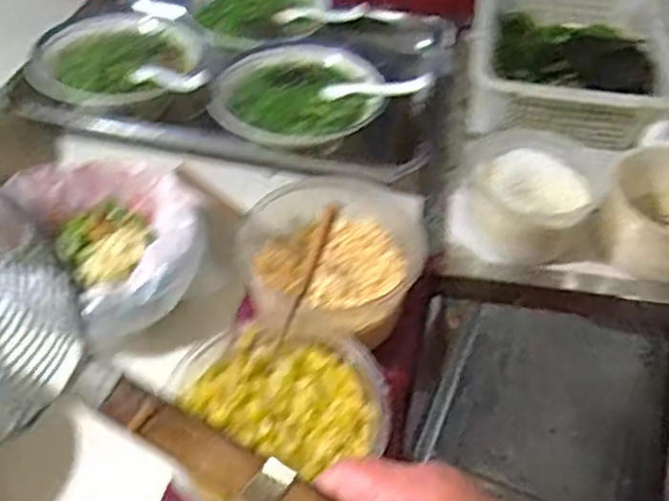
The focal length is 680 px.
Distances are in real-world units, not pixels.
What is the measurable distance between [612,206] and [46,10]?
843mm

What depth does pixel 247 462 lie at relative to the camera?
30.3 cm

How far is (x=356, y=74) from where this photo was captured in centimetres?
79.0

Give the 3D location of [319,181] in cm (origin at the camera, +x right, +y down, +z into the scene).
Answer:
(-1.4, -6.7, 65.8)

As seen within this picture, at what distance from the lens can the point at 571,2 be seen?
3.328ft

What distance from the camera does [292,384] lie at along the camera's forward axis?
519mm

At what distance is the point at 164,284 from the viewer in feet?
1.92

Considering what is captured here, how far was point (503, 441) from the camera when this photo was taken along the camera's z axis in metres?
1.05

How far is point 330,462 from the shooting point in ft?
1.60

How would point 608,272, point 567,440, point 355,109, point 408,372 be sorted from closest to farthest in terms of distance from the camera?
point 408,372 < point 608,272 < point 355,109 < point 567,440

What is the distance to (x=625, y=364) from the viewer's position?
3.537ft

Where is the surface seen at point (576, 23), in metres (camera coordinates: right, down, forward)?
(0.362, -0.340, 1.021)

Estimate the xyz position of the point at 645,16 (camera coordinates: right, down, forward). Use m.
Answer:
(0.421, -0.316, 0.924)

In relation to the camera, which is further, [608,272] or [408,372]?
[608,272]

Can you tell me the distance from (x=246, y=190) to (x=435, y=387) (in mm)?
503

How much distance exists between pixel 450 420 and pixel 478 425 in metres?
0.04

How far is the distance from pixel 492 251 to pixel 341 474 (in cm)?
44.6

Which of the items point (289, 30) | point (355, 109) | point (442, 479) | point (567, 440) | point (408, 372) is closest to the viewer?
point (442, 479)

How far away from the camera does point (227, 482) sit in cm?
30.3

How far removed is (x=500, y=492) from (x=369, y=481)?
72.8 cm

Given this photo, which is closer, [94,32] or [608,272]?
[608,272]

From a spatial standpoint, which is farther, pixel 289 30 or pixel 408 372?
pixel 289 30

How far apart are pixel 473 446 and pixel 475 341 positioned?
17.5cm
